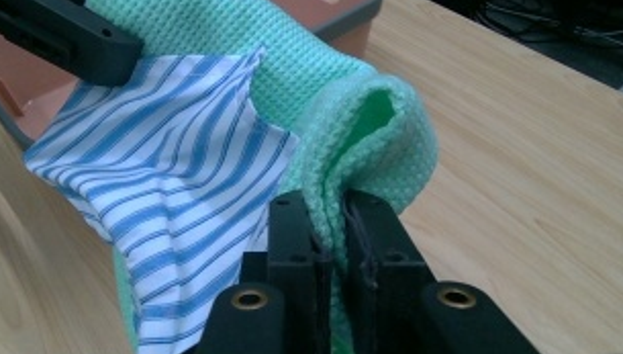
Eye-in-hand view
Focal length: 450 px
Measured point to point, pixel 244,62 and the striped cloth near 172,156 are 38 mm apart.
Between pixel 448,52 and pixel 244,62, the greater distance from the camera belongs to pixel 448,52.
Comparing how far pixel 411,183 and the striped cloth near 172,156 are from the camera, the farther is the striped cloth near 172,156.
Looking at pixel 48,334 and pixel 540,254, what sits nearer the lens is pixel 48,334.
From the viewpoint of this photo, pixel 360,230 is 86 mm away.
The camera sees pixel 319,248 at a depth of 88 mm.
